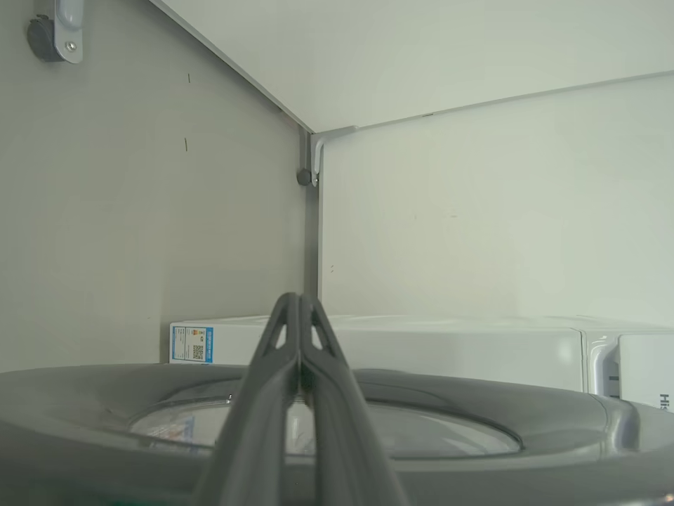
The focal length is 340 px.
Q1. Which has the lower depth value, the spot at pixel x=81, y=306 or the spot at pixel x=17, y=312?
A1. The spot at pixel x=17, y=312

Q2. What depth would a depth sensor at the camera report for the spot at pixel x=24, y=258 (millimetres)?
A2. 398 millimetres

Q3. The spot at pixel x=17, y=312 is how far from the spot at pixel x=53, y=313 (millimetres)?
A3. 43 millimetres

